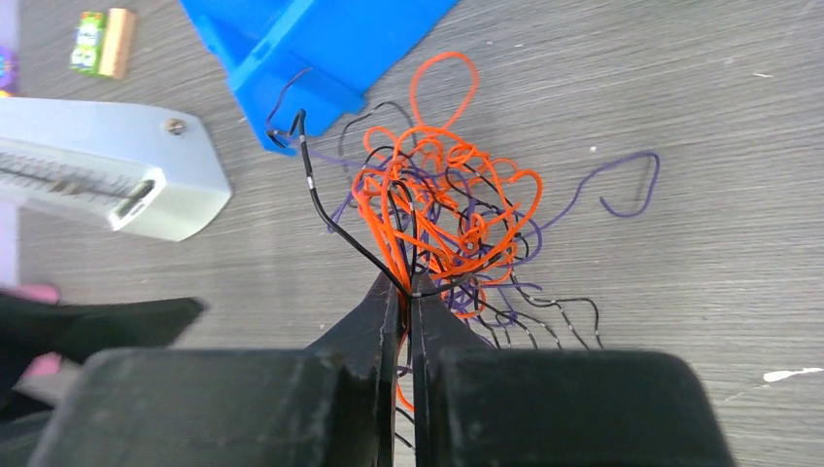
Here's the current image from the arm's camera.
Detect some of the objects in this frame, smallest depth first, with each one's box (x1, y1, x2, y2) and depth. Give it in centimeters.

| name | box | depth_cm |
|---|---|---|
| blue plastic bin | [181, 0, 458, 154] | 24.5 |
| grey metal device | [0, 97, 232, 241] | 35.0 |
| tan wooden block | [98, 8, 136, 80] | 46.6 |

